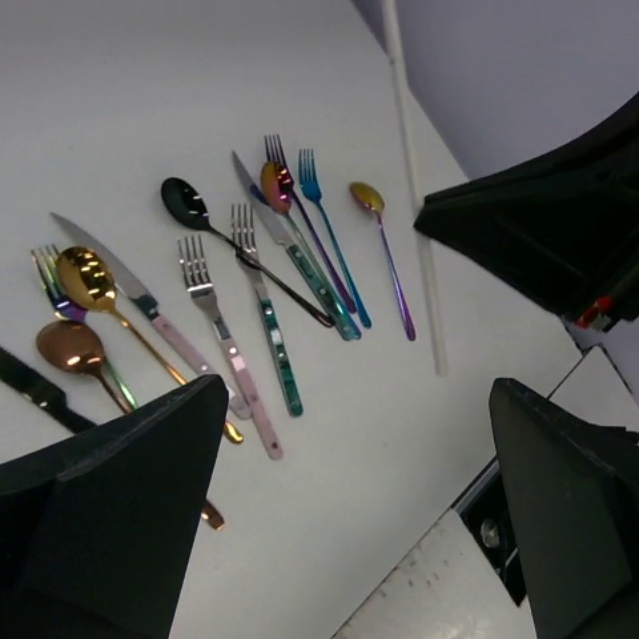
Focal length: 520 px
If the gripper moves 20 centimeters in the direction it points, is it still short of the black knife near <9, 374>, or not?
no
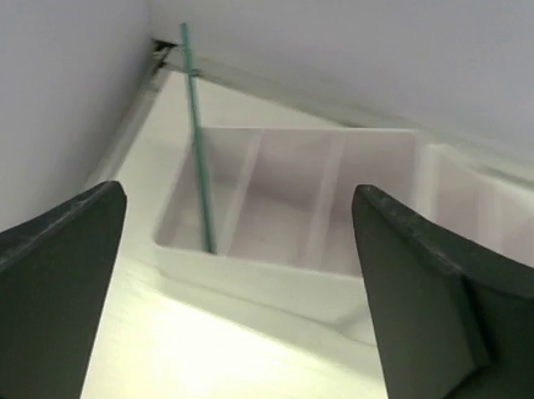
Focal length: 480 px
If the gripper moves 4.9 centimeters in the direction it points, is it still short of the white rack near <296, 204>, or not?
yes
